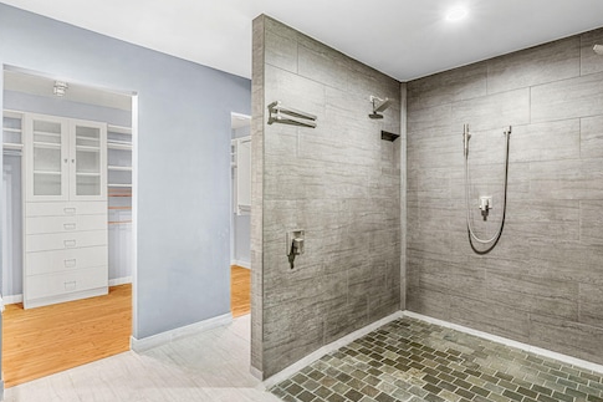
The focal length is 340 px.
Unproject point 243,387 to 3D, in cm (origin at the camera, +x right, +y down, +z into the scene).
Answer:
(-39, 124, 228)

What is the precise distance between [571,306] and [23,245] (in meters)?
5.44

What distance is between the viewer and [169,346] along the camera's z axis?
9.35 ft

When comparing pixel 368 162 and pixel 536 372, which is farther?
pixel 368 162

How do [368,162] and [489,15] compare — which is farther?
[368,162]

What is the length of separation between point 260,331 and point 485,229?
2.12 m

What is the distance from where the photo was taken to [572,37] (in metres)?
2.60

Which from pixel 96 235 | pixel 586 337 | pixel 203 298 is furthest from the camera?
pixel 96 235

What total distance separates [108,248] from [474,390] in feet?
14.9

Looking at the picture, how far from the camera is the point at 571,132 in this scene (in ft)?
8.62

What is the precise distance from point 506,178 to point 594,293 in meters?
1.02

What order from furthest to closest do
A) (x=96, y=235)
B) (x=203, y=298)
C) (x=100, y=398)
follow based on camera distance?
1. (x=96, y=235)
2. (x=203, y=298)
3. (x=100, y=398)

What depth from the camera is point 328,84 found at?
2.80 metres

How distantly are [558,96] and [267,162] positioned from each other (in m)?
2.29

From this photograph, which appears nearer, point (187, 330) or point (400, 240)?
point (187, 330)

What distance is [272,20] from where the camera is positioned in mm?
2358

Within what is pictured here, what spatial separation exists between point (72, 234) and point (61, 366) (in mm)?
2082

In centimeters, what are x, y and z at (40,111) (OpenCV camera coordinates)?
(-314, -108, 400)

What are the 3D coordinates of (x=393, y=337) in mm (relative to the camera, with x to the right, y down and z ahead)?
(808, 1207, 3062)

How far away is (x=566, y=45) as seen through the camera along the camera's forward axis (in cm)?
263

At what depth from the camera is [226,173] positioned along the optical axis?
11.1 feet

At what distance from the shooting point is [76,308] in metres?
3.84

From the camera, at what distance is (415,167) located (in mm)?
3534
